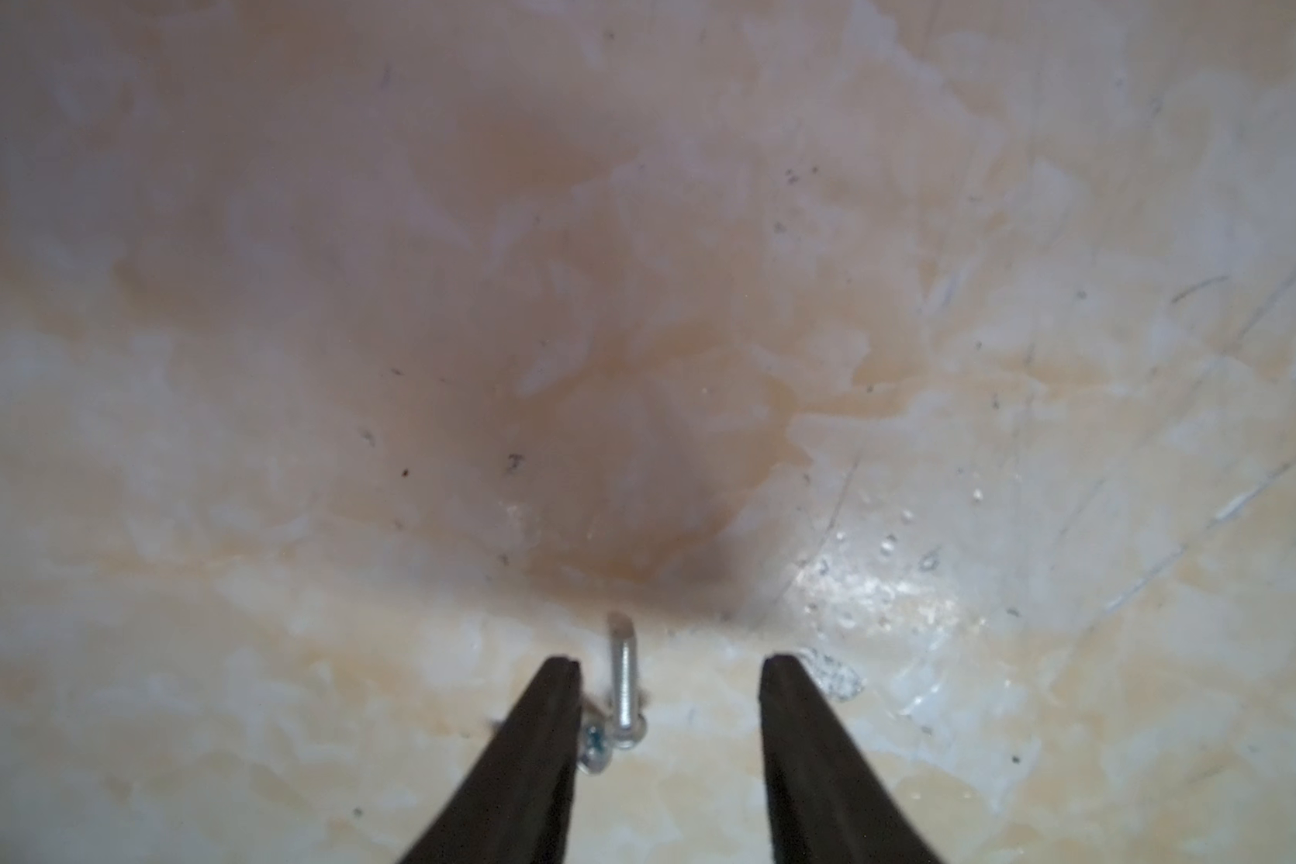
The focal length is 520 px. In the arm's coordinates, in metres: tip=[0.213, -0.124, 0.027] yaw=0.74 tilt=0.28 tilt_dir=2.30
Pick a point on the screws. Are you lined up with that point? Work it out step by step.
Screws: at (624, 686)
Going straight down, the gripper lands at: (664, 614)
Offset right in the image: about -0.009 m
Offset up in the image: about -0.017 m
Image right, in the arm's axes = (cos(yaw), sin(yaw)) = (cos(0.74), sin(0.74)) = (0.738, 0.674)
Image up, in the arm's axes = (-sin(yaw), cos(yaw)) = (-0.674, 0.738)
Move = offset right * image right + offset up * image up = -0.009 * (0.738, 0.674) + (-0.017) * (-0.674, 0.738) = (0.005, -0.019) m
Target = tip + move = (0.213, -0.124) + (0.005, -0.019) = (0.218, -0.143) m
Length of the move = sqrt(0.005^2 + (-0.019)^2) = 0.01965 m
Lined up (within 0.02 m)? 0.01965 < 0.02, so yes
